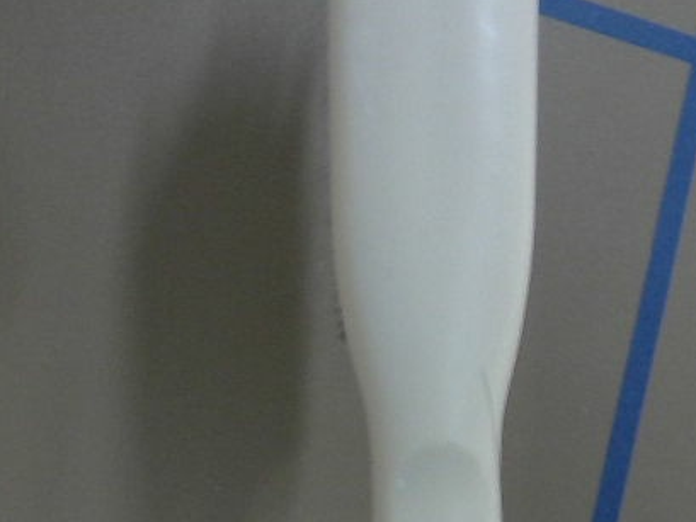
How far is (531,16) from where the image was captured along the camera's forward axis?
0.137 meters

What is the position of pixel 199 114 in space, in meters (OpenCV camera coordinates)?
(-0.048, -0.048, 0.264)

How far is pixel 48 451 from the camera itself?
250 mm

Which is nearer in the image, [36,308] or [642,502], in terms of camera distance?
[36,308]

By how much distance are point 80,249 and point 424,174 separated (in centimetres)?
16.3

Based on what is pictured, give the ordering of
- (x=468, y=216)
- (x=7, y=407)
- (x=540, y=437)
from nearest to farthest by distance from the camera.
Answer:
(x=468, y=216) < (x=7, y=407) < (x=540, y=437)

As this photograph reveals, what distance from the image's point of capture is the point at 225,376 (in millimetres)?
261

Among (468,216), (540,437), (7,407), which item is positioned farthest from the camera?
(540,437)

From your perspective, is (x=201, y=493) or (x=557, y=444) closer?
(x=201, y=493)

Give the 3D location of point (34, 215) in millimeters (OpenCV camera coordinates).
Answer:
(-99, -14, 254)

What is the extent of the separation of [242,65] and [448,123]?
0.155 m

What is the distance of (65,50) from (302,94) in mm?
76

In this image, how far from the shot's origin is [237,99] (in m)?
0.266

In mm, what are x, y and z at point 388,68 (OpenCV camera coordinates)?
(7, -31, 128)

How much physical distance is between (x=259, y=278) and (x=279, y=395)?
0.132 ft

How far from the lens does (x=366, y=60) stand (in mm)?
130

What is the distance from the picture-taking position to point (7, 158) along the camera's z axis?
0.831 ft

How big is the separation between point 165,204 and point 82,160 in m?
0.029

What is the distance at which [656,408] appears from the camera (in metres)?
0.286

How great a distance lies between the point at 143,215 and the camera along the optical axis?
0.259 metres

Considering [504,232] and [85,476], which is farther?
[85,476]

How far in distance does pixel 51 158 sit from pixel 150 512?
0.388 feet

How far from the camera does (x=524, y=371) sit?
279 mm
